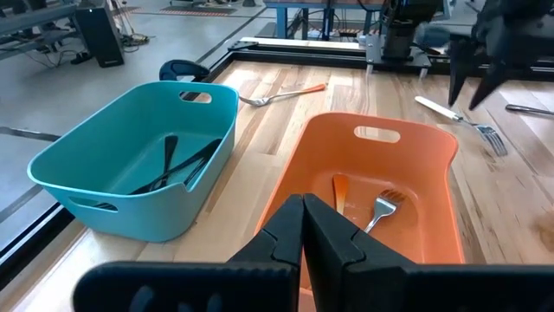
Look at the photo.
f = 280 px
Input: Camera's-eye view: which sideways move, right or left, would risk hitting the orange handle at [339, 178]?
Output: right
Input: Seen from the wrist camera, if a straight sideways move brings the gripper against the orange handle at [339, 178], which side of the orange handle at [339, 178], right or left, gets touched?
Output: left
